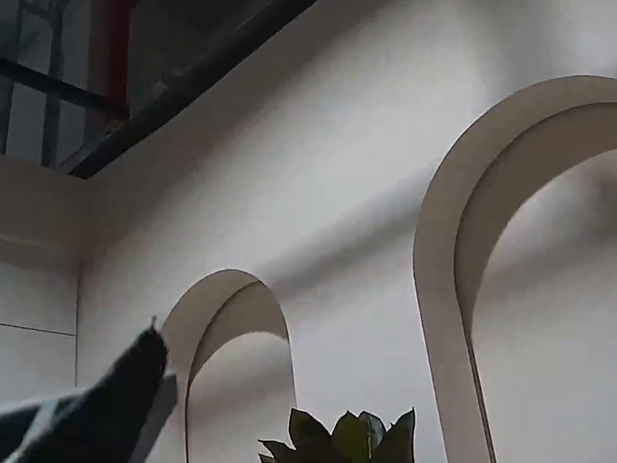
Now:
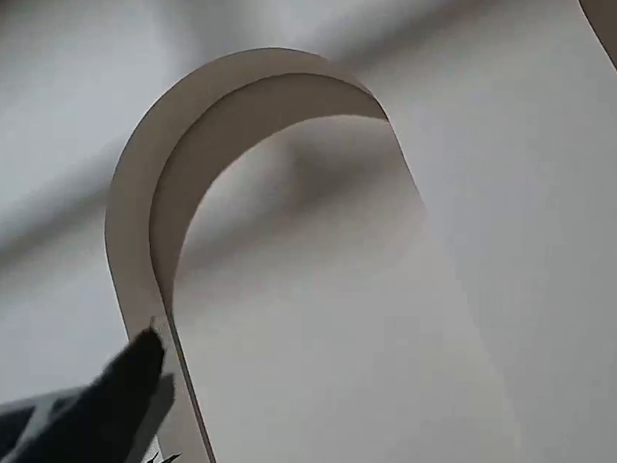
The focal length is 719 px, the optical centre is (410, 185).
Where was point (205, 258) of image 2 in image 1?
[508, 282]
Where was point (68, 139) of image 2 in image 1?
[385, 164]
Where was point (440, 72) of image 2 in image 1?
out of view
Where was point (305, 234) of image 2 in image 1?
[606, 265]
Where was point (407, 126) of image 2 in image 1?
out of view
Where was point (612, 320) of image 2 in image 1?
out of view
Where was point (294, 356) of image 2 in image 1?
[588, 390]
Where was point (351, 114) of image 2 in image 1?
out of view
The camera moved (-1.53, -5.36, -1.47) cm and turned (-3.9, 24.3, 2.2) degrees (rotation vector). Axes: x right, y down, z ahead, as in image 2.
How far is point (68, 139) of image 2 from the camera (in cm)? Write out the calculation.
Match in image 1: (385, 164)
Lens distortion: too large to triangulate
Estimated depth ≈ 187.6 cm
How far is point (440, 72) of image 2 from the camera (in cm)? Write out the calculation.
Match in image 1: out of view, so can't triangulate
Estimated depth ≈ 161.8 cm
